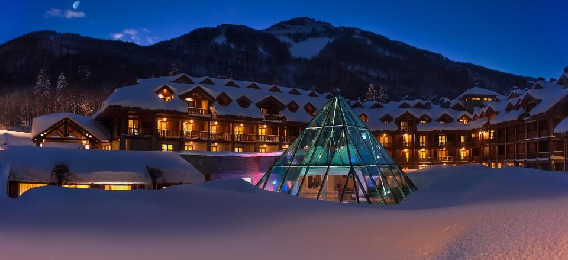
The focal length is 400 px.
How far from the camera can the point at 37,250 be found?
7896mm

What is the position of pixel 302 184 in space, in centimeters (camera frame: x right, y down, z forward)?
(92, 268, 1970)

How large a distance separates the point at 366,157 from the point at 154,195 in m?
11.4

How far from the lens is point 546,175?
55.8 ft

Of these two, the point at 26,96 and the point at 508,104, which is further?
the point at 26,96

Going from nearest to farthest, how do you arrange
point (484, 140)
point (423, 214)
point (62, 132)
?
point (423, 214) < point (62, 132) < point (484, 140)

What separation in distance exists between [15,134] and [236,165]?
104ft

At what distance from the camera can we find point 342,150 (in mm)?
20193

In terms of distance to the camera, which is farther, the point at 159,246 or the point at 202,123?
the point at 202,123

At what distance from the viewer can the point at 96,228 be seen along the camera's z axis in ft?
30.1

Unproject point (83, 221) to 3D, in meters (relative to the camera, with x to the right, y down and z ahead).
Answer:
(-4.75, 2.17, 9.55)

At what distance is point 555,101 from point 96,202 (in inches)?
1623

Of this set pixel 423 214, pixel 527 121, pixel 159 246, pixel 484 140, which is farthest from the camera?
pixel 484 140

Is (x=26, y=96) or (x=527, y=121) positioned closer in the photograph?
(x=527, y=121)

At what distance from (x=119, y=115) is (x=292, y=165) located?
21.1 meters

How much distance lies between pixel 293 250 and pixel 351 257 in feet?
4.23

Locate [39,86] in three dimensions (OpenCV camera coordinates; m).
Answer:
(-45.58, -8.17, 75.20)

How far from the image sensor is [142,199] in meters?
11.6

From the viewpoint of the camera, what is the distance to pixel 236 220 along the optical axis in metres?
10.5

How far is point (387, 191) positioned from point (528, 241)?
1028 cm

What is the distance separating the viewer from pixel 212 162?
100 ft

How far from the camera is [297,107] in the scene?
153 ft

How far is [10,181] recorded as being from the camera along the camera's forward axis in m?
21.3
